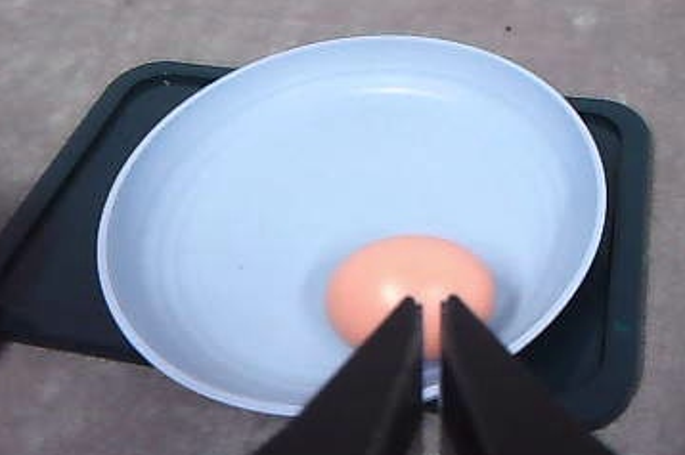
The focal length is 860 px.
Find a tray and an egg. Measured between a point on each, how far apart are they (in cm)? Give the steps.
Tray: at (31, 289), depth ~ 35.4 cm
Egg: at (425, 268), depth ~ 29.6 cm
Difference across the image ~ 16.2 cm
Depth difference = 35.4 - 29.6 = 5.8 cm
Distance = sqrt(difference across the image**2 + depth difference**2) = sqrt(16.2**2 + 5.8**2) = 17.2 cm
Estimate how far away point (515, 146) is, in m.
0.38
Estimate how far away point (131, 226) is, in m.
0.35
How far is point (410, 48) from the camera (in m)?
0.41
